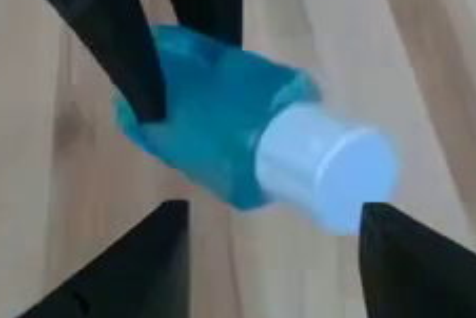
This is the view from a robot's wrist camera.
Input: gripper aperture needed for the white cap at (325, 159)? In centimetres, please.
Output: Looks like 2.0 cm.
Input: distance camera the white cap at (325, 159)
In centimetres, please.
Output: It's 13.5 cm away.
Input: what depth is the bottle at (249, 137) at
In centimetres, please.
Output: Approximately 15.1 cm.
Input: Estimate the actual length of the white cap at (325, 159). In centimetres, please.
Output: 2.9 cm.
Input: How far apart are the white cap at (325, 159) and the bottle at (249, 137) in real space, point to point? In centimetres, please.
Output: It's about 2.2 cm.
